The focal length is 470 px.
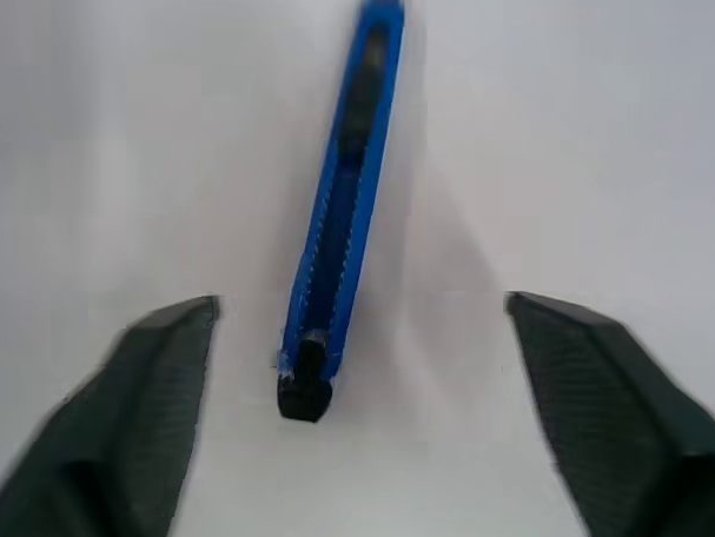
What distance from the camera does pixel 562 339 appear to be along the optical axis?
0.082 m

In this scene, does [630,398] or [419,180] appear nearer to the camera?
[630,398]

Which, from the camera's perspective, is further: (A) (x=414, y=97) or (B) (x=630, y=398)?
(A) (x=414, y=97)

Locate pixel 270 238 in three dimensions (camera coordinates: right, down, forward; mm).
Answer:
(-25, -9, 135)

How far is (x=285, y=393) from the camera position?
0.363ft

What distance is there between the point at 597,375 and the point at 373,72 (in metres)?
0.093

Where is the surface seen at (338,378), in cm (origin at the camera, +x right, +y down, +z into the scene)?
(-0.5, 3.0, 12.9)

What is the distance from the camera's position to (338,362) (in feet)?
0.384

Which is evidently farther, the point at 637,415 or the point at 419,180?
the point at 419,180

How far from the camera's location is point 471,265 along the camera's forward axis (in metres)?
0.134

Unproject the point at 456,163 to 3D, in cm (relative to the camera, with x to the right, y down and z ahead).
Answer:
(2.9, -3.1, 13.9)

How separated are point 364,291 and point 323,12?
87 millimetres

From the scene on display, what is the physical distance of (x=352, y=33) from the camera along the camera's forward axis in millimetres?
141

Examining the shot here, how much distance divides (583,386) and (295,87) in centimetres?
11.4

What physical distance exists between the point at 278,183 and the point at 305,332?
0.048 metres

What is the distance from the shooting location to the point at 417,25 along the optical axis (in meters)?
0.143

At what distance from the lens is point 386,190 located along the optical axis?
0.138 m

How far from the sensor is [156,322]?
7.9 centimetres

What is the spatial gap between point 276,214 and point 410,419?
6.9 cm

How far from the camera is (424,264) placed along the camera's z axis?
0.135 m

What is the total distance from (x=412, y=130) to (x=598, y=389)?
94 mm
